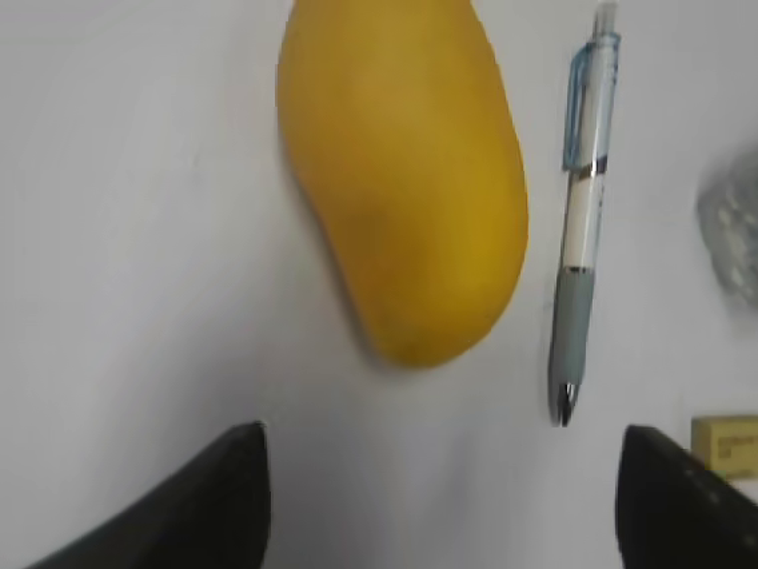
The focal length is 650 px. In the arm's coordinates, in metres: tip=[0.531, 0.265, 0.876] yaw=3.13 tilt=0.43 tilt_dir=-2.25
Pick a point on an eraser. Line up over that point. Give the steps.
Eraser: pixel (737, 446)
Where the gripper would land: (353, 381)
Offset right in the picture ≈ 0.140 m
Offset up in the picture ≈ -0.027 m
Picture right, in the arm's axes = (cos(yaw), sin(yaw)) = (cos(3.13), sin(3.13)) = (-1.000, 0.012)
Picture up, in the arm's axes = (-sin(yaw), cos(yaw)) = (-0.012, -1.000)
Move = offset right × picture right + offset up × picture up = 0.140 × (-1.000, 0.012) + (-0.027) × (-0.012, -1.000) = (-0.140, 0.029) m
New position = tip + move = (0.531, 0.265) + (-0.140, 0.029) = (0.391, 0.294) m
Length of the move = √((-0.140)² + 0.029²) = 0.143 m
Lined up to begin with (within 0.02 m)? 0.143 ≥ 0.02, so no
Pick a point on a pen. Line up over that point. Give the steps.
Pen: pixel (581, 227)
Where the gripper would land: (353, 381)
Offset right in the picture ≈ 0.078 m
Offset up in the picture ≈ 0.052 m
Picture right, in the arm's axes = (cos(yaw), sin(yaw)) = (cos(3.13), sin(3.13)) = (-1.000, 0.012)
Picture up, in the arm's axes = (-sin(yaw), cos(yaw)) = (-0.012, -1.000)
Move = offset right × picture right + offset up × picture up = 0.078 × (-1.000, 0.012) + 0.052 × (-0.012, -1.000) = (-0.079, -0.051) m
New position = tip + move = (0.531, 0.265) + (-0.079, -0.051) = (0.452, 0.214) m
Length of the move = √((-0.079)² + (-0.051)²) = 0.094 m
Lined up to begin with (within 0.02 m)? 0.094 ≥ 0.02, so no
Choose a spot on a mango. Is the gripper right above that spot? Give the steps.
Mango: pixel (407, 175)
Where the gripper would land: (353, 381)
Offset right in the picture ≈ 0.006 m
Offset up in the picture ≈ 0.060 m
Picture right, in the arm's axes = (cos(yaw), sin(yaw)) = (cos(3.13), sin(3.13)) = (-1.000, 0.012)
Picture up, in the arm's axes = (-sin(yaw), cos(yaw)) = (-0.012, -1.000)
Move = offset right × picture right + offset up × picture up = 0.006 × (-1.000, 0.012) + 0.060 × (-0.012, -1.000) = (-0.007, -0.060) m
New position = tip + move = (0.531, 0.265) + (-0.007, -0.060) = (0.524, 0.205) m
Length of the move = √((-0.007)² + (-0.060)²) = 0.060 m
Lined up (within 0.02 m)? 0.060 ≥ 0.02, so no
